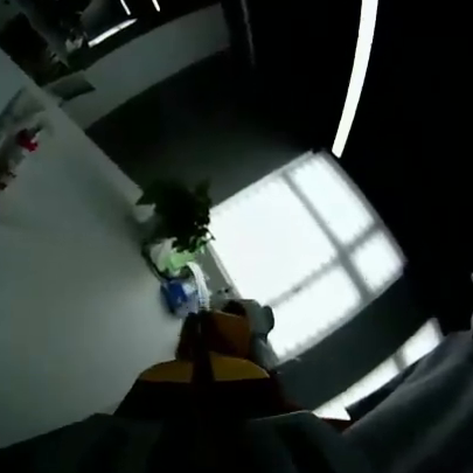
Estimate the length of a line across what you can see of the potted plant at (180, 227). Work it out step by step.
Actual size ~ 27.0 cm
Opposite edges: (150, 227), (208, 227)
Size in the image = 208 - 150 = 58 px
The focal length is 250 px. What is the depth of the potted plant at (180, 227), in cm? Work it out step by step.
Distance from the camera = focal length * actual size / size in the image = 250 * 27.0 / 58 = 116.4 cm
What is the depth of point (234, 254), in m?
2.555
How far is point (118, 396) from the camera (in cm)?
36.0
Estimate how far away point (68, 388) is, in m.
0.276
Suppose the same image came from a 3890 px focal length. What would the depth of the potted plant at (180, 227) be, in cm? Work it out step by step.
Distance from the camera = focal length * actual size / size in the image = 3890 * 27.0 / 58 = 1810.9 cm
